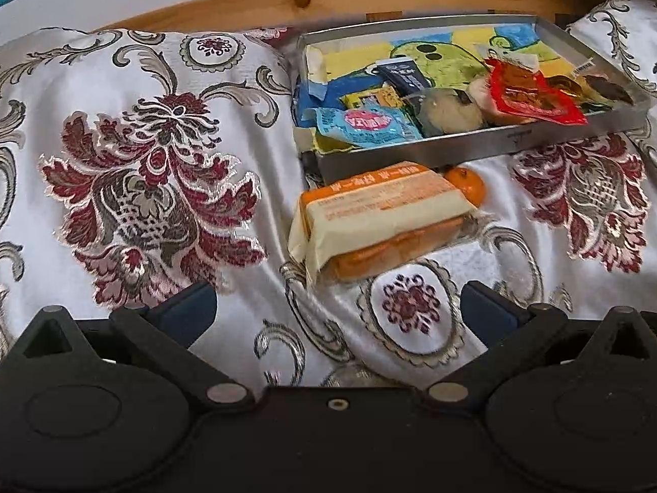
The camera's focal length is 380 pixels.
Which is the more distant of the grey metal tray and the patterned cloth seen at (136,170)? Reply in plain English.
The grey metal tray lies farther out.

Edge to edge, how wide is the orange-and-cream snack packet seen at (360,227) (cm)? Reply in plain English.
Something like 6.6cm.

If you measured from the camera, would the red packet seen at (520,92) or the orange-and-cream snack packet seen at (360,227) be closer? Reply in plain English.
The orange-and-cream snack packet is in front.

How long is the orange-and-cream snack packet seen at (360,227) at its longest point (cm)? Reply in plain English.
About 12.2cm, I think.

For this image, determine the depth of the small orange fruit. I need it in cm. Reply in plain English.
Roughly 27.4cm from the viewpoint.

